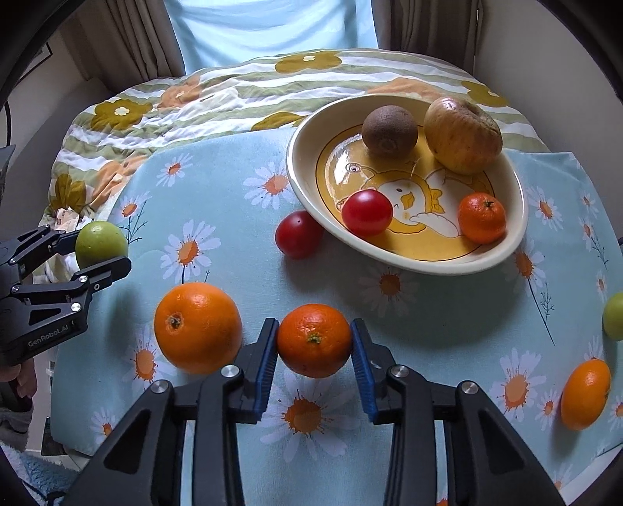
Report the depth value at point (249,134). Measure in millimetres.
241
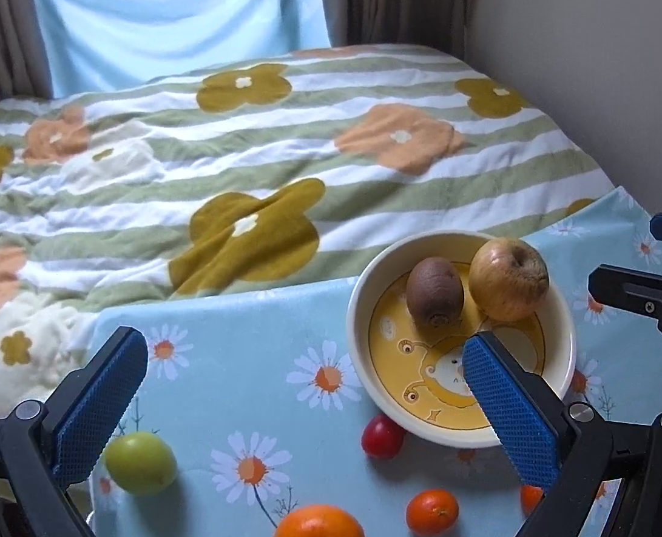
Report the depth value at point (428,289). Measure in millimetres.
298
